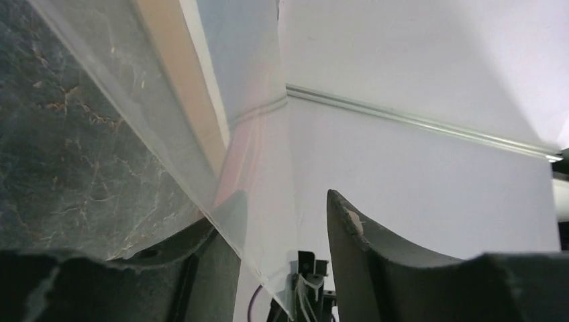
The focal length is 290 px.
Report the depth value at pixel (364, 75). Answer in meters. It's roughly 0.761 meters from the lens.
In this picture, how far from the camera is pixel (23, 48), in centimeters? 7.4 centimeters or so.
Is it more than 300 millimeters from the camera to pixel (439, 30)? yes
